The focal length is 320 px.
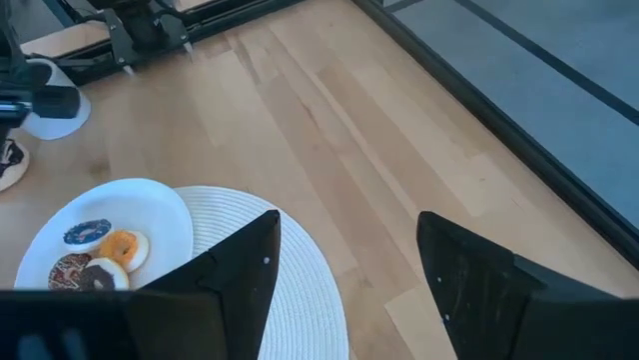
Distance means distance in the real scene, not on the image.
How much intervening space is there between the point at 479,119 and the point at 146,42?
54.0cm

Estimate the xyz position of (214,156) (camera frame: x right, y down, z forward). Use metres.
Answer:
(-0.144, -0.031, 0.446)

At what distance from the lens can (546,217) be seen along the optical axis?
36.0cm

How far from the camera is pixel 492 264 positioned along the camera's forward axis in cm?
6.9

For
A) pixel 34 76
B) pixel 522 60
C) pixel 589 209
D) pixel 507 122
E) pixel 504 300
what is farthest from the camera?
pixel 522 60

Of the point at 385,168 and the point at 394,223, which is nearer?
the point at 394,223

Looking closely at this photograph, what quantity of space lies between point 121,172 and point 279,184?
226 millimetres

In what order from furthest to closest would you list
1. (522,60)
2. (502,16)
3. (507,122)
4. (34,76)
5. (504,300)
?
(502,16)
(522,60)
(34,76)
(507,122)
(504,300)

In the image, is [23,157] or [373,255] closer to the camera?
[373,255]

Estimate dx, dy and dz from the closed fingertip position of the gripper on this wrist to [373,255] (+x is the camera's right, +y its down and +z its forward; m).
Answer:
(0.051, 0.065, 0.248)

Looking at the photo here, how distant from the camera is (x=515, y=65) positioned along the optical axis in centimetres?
171.9

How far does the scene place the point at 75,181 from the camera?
44.6 cm

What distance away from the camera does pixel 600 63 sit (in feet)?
5.47

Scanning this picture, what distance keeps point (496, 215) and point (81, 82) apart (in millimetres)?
663

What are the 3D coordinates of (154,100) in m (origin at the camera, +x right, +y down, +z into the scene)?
(-0.261, -0.125, 0.513)

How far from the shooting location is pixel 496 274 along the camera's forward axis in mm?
66

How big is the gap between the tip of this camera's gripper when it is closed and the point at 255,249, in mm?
39

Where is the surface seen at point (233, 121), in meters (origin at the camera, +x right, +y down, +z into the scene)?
(-0.125, -0.085, 0.476)

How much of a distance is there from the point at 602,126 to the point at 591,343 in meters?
1.94

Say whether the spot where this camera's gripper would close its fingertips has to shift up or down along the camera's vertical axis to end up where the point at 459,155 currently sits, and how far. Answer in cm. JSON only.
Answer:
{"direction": "up", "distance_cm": 4.9}

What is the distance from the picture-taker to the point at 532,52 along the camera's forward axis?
175.7cm

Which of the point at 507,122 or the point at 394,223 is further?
the point at 507,122

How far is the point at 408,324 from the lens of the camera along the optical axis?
0.32 meters

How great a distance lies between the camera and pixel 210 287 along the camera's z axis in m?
0.06

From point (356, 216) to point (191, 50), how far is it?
0.42 meters

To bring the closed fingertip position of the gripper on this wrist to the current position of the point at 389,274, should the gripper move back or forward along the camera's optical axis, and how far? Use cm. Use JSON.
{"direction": "forward", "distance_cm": 23.7}

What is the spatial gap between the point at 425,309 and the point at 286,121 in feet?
0.98
